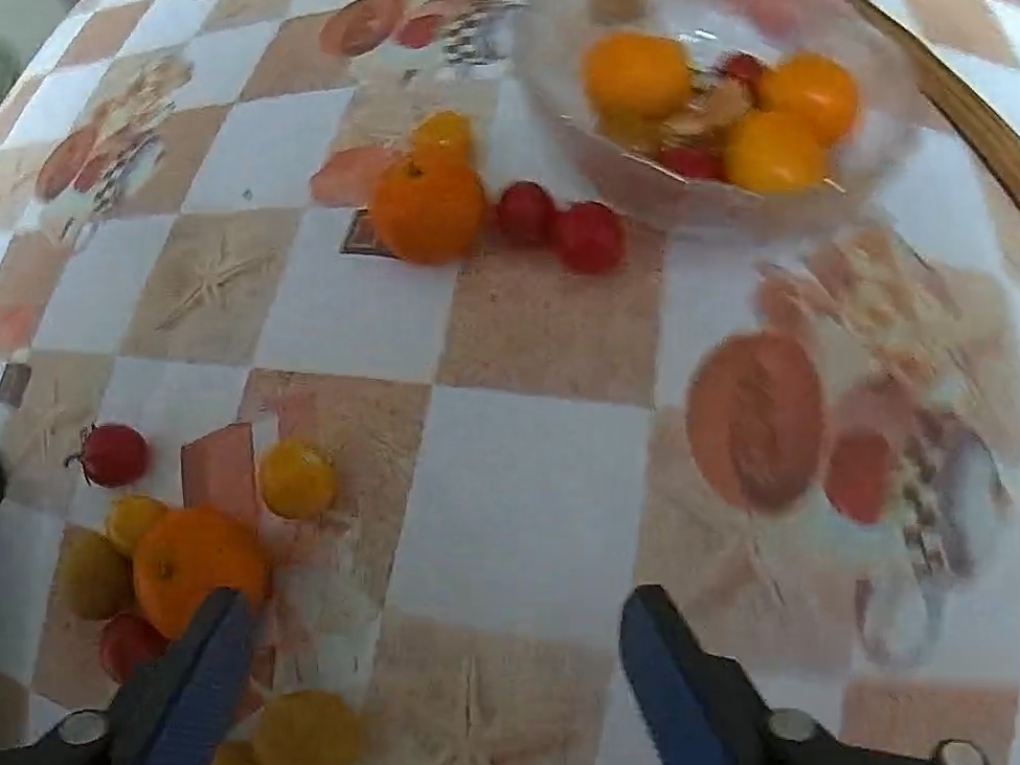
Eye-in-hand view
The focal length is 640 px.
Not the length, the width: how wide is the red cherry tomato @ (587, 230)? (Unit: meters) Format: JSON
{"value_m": 0.020}

